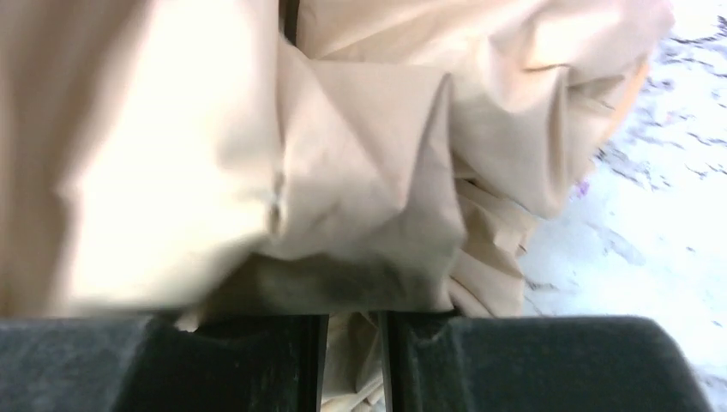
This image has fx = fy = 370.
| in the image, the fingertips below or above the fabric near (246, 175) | below |
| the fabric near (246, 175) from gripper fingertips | 95 mm |
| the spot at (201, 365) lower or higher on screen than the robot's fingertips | lower |
